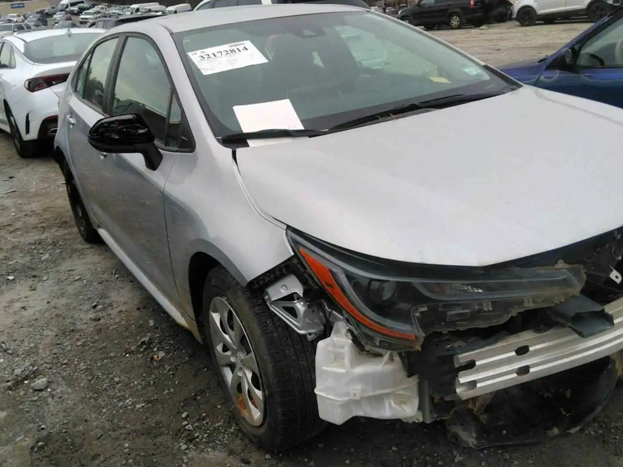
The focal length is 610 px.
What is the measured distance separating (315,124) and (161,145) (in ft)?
2.39

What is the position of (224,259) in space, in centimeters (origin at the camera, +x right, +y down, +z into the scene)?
(-32, 10, 226)

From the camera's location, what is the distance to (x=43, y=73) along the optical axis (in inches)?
292

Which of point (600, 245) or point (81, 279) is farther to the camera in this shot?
point (81, 279)

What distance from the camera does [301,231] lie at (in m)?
1.98

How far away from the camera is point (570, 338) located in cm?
192

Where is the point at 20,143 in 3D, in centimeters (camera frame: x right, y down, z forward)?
(-382, -119, 794)

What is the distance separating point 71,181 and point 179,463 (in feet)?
9.46

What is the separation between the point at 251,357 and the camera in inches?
92.0

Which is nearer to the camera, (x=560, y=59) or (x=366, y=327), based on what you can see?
(x=366, y=327)

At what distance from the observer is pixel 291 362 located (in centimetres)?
217

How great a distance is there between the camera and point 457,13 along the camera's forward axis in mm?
24431

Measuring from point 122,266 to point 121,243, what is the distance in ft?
2.90

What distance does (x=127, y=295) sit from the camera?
4.09 meters

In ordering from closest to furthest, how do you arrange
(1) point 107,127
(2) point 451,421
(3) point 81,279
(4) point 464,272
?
1. (4) point 464,272
2. (2) point 451,421
3. (1) point 107,127
4. (3) point 81,279

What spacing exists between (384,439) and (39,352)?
2109mm

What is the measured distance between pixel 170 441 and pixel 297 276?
1123 millimetres

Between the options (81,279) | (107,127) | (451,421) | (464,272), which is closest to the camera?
(464,272)

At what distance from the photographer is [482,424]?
2.22 metres

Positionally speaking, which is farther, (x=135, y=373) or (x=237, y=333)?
(x=135, y=373)

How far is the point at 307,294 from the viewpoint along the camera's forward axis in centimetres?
200

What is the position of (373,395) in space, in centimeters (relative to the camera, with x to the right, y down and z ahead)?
(19, 50, 191)

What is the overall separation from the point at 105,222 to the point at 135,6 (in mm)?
43286
